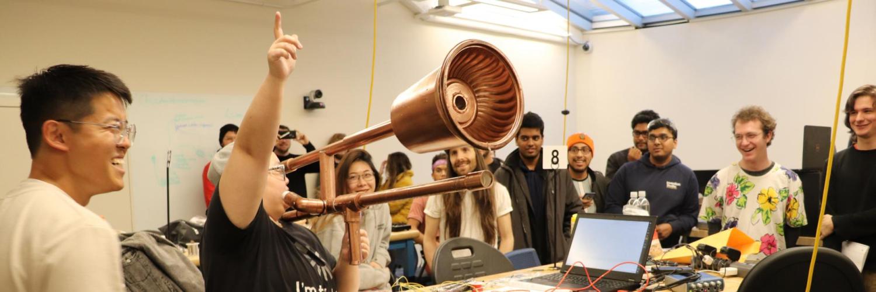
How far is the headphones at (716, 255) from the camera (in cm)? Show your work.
Endpoints: (692, 255), (739, 259)
Actual span ≈ 20.2 cm
Span in the image = √((739 - 692)² + (259 - 255)²) = 47 px
Focal length ≈ 680 px
Distance from the camera = focal length · actual span / span in the image = 680 · 20.2 / 47 = 292.3 cm
